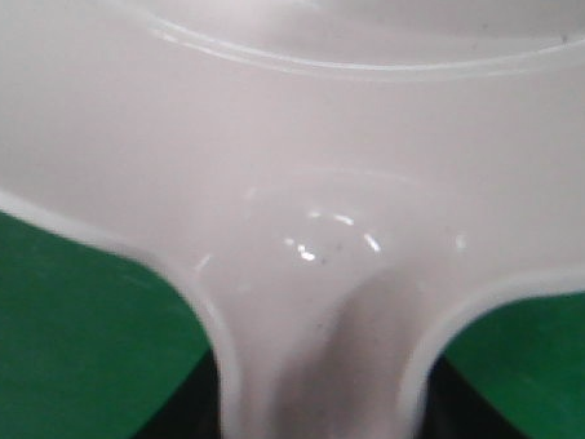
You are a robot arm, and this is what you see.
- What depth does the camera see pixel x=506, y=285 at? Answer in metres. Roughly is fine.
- Approx. 0.13 meters.
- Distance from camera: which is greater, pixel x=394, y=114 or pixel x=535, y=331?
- Pixel x=535, y=331.
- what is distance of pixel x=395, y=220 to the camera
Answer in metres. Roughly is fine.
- Approx. 0.11 meters.
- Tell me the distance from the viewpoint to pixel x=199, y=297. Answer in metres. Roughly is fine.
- Approx. 0.12 meters.
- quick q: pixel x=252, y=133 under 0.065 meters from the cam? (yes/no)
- No.
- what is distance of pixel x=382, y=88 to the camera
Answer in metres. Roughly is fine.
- Approx. 0.12 meters.
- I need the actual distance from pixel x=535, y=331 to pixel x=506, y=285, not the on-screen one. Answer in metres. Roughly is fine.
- Approx. 0.05 meters.
